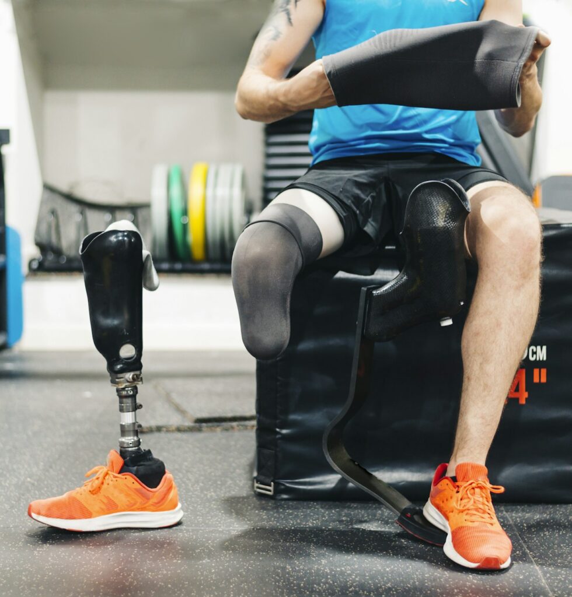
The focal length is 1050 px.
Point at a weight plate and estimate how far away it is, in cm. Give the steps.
Location: (198, 210)
Edge pixels: (196, 261), (198, 162)
Apparent size = sqrt((198 - 196)**2 + (261 - 162)**2) = 99 px
Physical size ~ 44.8 cm
Depth = focal length * physical size / apparent size = 1050 * 44.8 / 99 = 475.2 cm
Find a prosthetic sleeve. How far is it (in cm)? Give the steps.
Location: (433, 67)
Edge pixels: (326, 76), (525, 59)
Apparent size = sqrt((525 - 326)**2 + (76 - 59)**2) = 200 px
Physical size ~ 33.1 cm
Depth = focal length * physical size / apparent size = 1050 * 33.1 / 200 = 173.8 cm
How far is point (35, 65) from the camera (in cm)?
512.3
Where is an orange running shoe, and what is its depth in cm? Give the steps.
Location: (112, 502)
Edge pixels: (28, 508), (177, 497)
Apparent size = sqrt((177 - 28)**2 + (508 - 497)**2) = 149 px
Physical size ~ 27.2 cm
Depth = focal length * physical size / apparent size = 1050 * 27.2 / 149 = 191.7 cm
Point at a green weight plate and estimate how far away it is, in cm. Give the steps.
Location: (178, 213)
Edge pixels: (174, 166), (181, 260)
Apparent size = sqrt((181 - 174)**2 + (260 - 166)**2) = 94 px
Physical size ~ 43.2 cm
Depth = focal length * physical size / apparent size = 1050 * 43.2 / 94 = 482.6 cm
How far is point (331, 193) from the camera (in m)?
1.97
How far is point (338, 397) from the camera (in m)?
2.05
